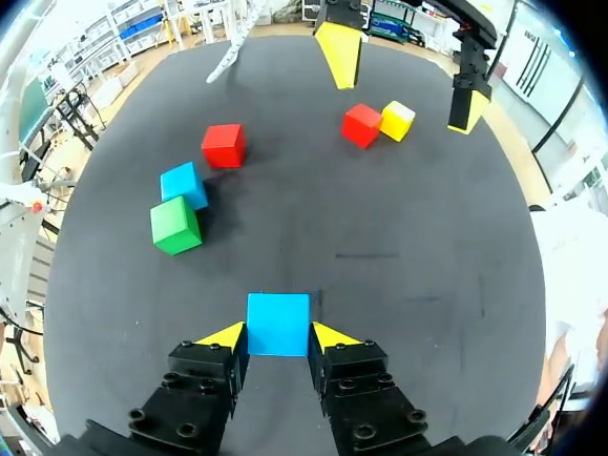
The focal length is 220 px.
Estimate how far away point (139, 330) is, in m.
0.14
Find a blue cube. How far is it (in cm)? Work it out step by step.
Location: (277, 317)
Opposite edges: (247, 324), (309, 325)
Size in the image = √((309 − 247)² + (325 − 324)²) = 62 px
True size ≈ 2.9 cm
Depth = focal length × true size / size in the image = 220 × 2.9 / 62 = 10.3 cm
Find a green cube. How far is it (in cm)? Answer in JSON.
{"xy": [175, 231], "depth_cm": 14.1}
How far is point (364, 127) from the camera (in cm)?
17.9
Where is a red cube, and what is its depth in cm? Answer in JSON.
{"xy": [224, 139], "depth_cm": 16.9}
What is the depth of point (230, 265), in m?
0.16
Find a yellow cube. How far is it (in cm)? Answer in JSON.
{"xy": [397, 116], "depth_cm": 18.1}
